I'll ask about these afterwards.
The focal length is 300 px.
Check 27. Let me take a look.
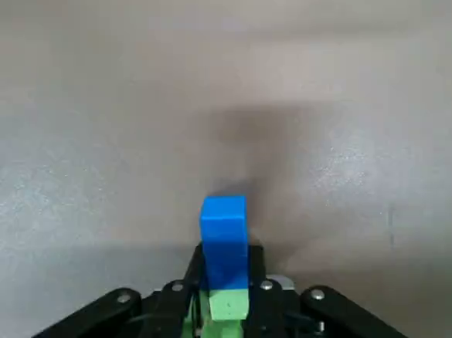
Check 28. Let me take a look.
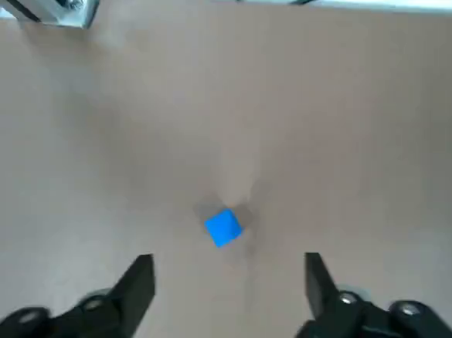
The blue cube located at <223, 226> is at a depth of 22.1 centimetres.
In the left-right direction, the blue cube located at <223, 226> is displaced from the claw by 1.0 centimetres left.
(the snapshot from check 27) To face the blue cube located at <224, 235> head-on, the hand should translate 0.1 centimetres left and 2.7 centimetres up.
